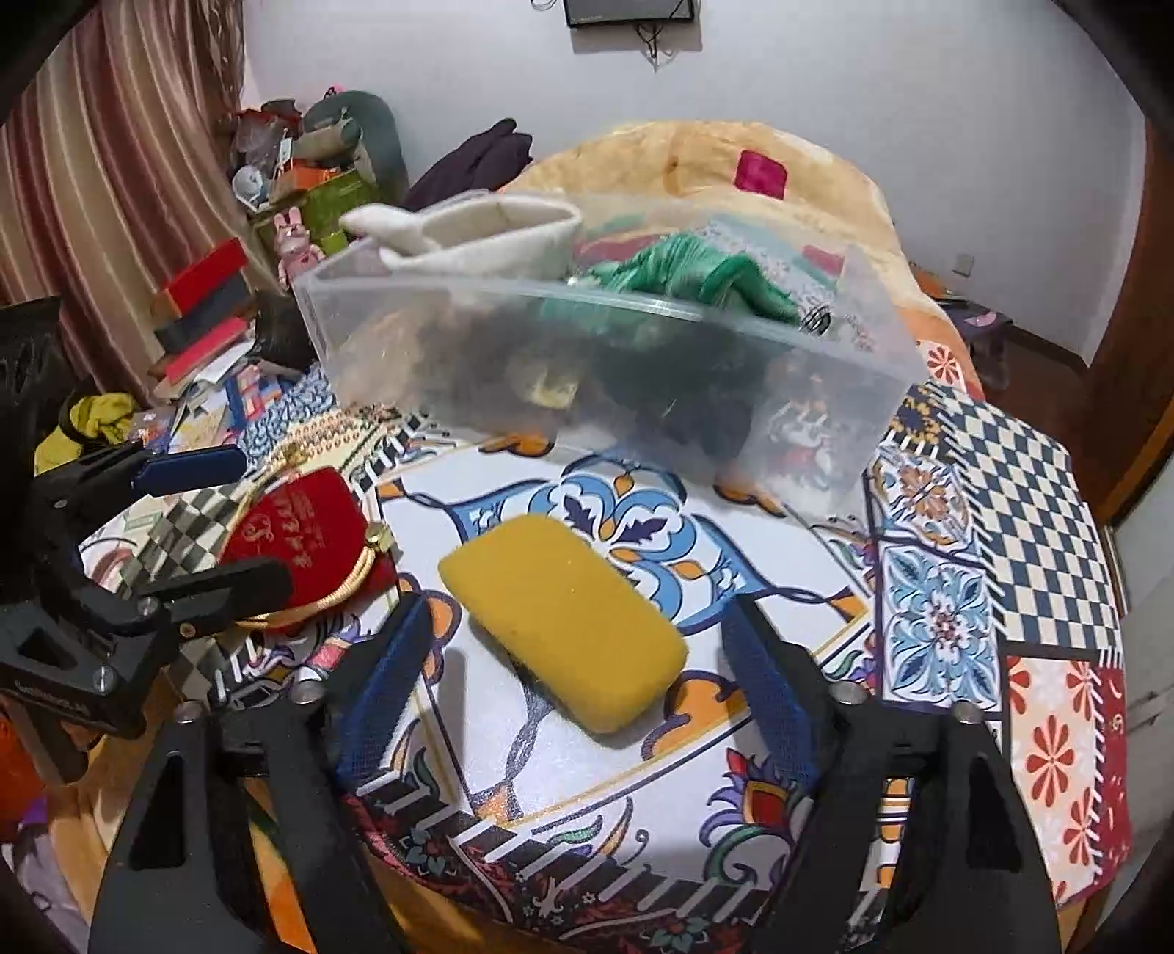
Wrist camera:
**If the yellow sponge started tipping sideways toward the pouch, which side of the yellow sponge, left or right as the camera sees it, would need a brace? Return JSON.**
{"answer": "left"}

**After turning the printed photo 180 degrees, which side of the yellow sponge is the pouch on, right or left? Return JSON.**
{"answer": "right"}

